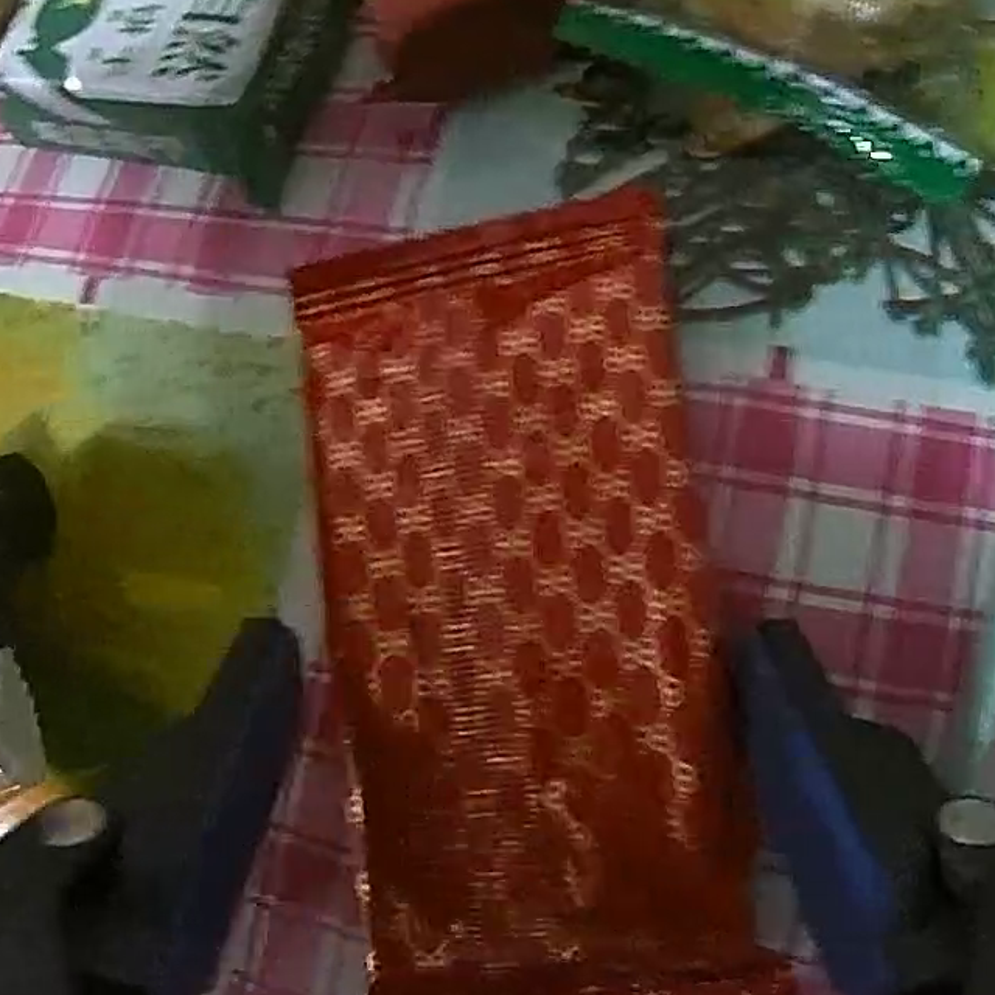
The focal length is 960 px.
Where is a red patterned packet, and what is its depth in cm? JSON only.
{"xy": [523, 611], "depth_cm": 12.4}
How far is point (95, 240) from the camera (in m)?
0.17
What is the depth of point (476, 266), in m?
0.14
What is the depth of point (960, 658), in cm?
12.0
